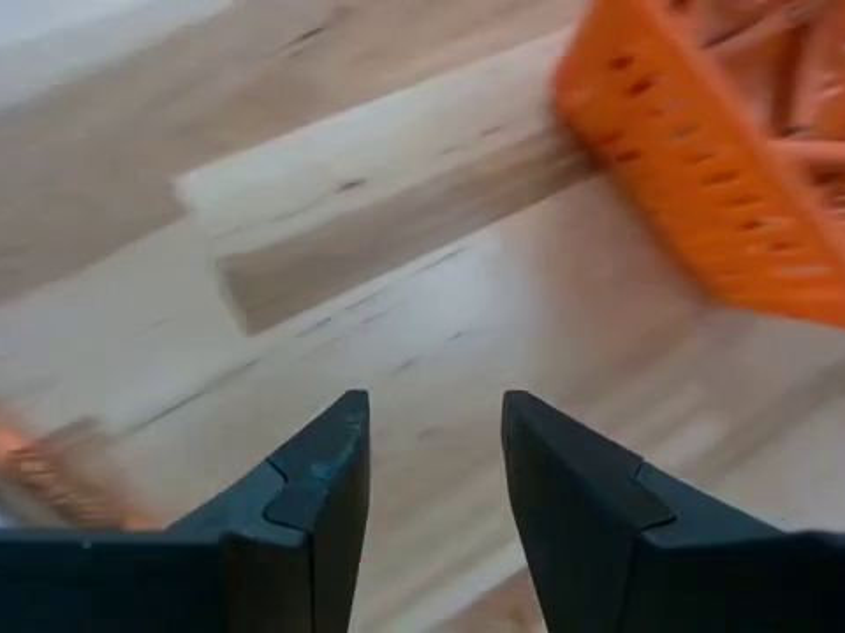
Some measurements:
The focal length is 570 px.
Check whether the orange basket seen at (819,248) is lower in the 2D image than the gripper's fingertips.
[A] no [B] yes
A

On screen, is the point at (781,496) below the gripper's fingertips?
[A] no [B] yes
B

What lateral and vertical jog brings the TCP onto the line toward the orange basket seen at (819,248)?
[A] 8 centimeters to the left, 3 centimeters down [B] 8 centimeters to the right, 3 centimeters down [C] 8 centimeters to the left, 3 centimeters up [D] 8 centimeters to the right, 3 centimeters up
D

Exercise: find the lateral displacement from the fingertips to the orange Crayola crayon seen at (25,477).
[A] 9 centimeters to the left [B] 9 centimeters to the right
A

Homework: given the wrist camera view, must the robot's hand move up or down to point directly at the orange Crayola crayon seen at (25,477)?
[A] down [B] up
A

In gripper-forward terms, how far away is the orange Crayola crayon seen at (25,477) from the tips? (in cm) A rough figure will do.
1 centimeter.

